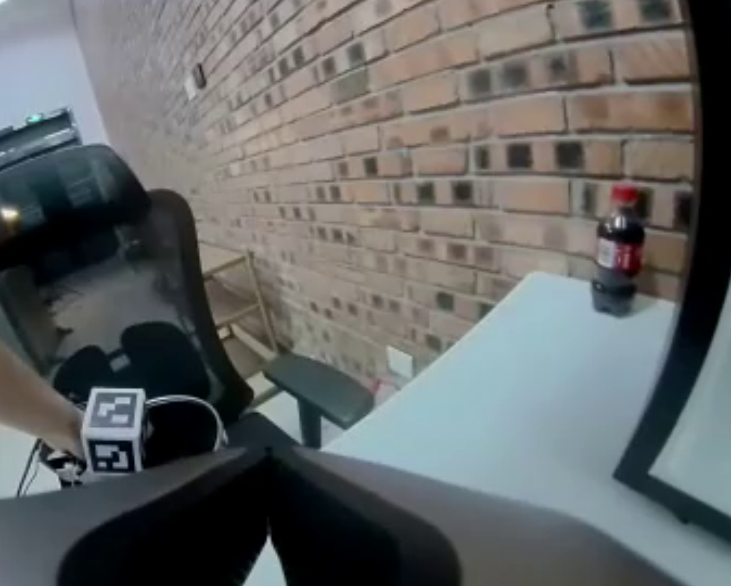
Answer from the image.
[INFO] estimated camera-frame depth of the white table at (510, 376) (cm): 35.1
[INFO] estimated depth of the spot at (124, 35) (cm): 145.1
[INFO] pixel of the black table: Not visible
